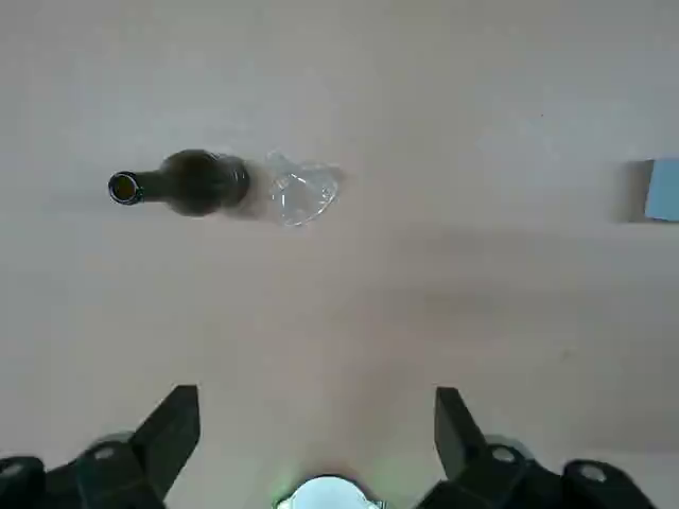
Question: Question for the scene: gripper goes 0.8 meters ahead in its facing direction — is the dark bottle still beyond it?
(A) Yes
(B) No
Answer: B

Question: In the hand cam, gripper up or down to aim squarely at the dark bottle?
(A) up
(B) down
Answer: A

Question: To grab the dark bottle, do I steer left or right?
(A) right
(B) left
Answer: B

